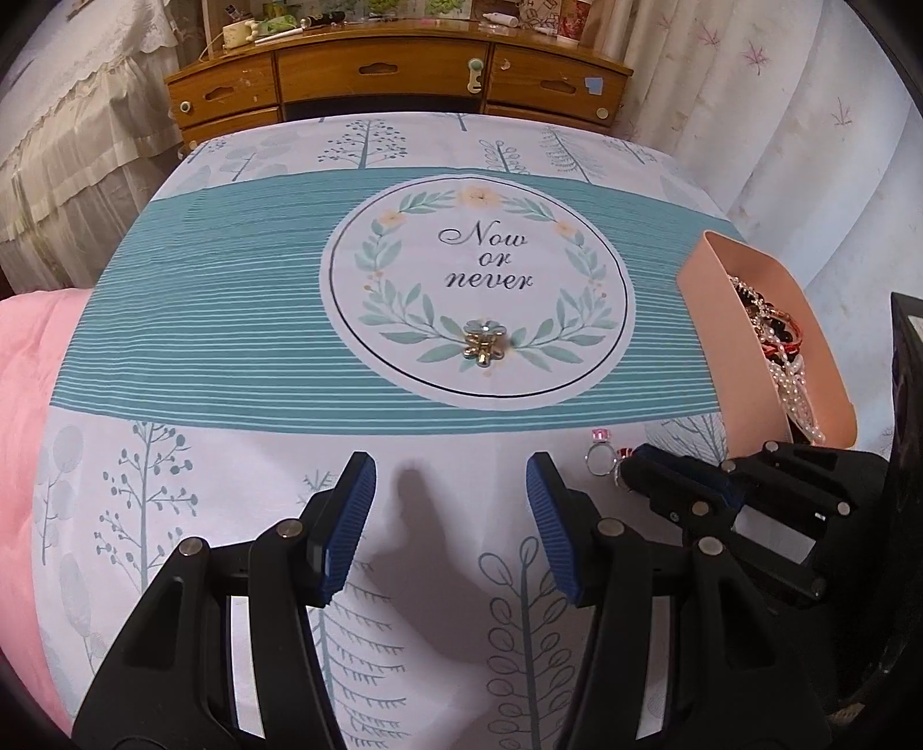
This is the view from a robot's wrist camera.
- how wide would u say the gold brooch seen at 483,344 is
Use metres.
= 0.022
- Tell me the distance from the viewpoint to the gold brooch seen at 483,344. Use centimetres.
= 18.2
